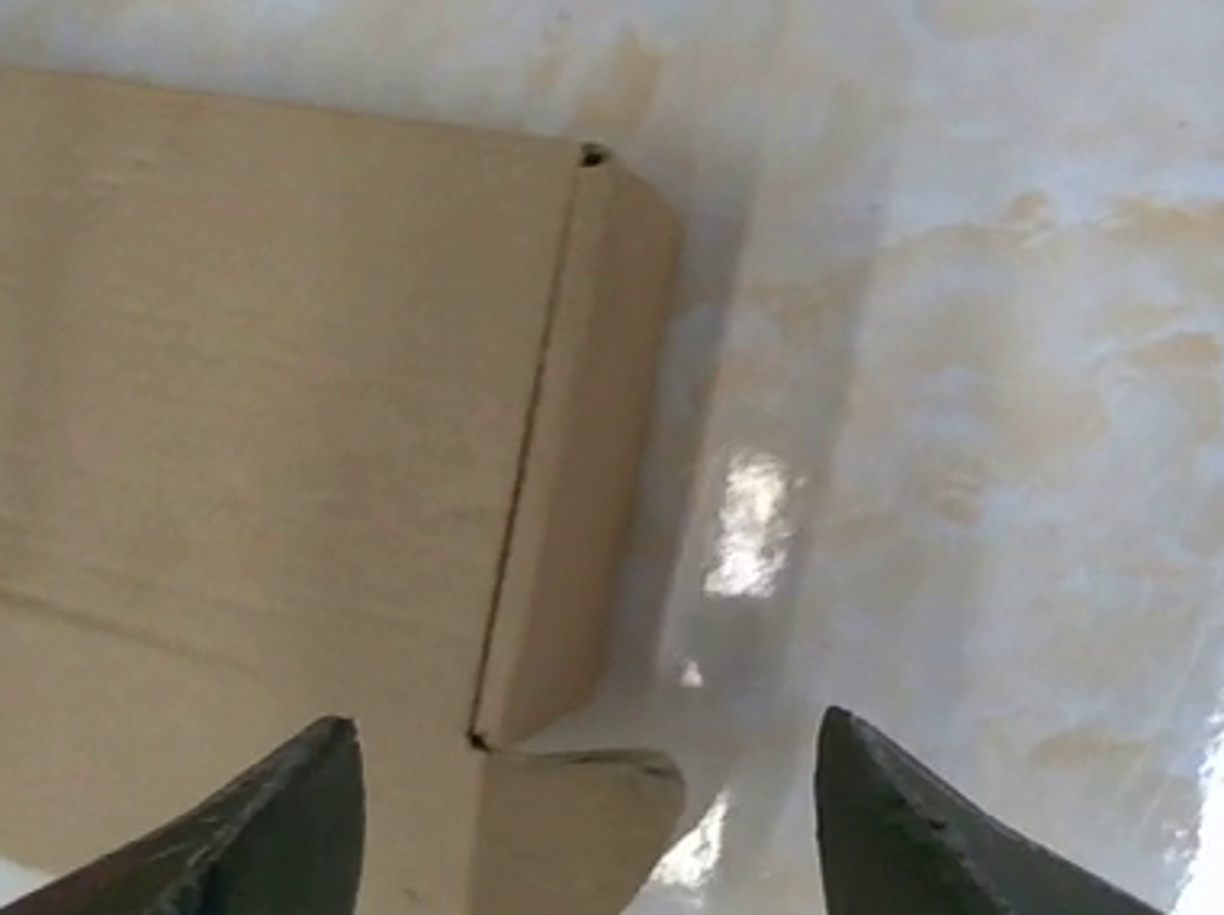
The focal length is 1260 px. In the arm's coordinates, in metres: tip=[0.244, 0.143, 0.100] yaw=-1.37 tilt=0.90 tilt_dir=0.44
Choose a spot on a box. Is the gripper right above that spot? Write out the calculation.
Box: pixel (120, 431)
Going straight down, the gripper lands at: (731, 677)
Offset right in the image ~ -0.094 m
Offset up in the image ~ 0.042 m
Image right, in the arm's axes = (cos(yaw), sin(yaw)) = (cos(-1.37), sin(-1.37)) = (0.199, -0.980)
Image up, in the arm's axes = (-sin(yaw), cos(yaw)) = (0.980, 0.199)
Move = offset right * image right + offset up * image up = -0.094 * (0.199, -0.980) + 0.042 * (0.980, 0.199) = (0.022, 0.100) m
Goal = tip + move = (0.244, 0.143) + (0.022, 0.100) = (0.266, 0.243) m
Length of the move = sqrt(0.022**2 + 0.100**2) = 0.102 m
Lined up (within 0.02 m)? 0.102 >= 0.02, so no
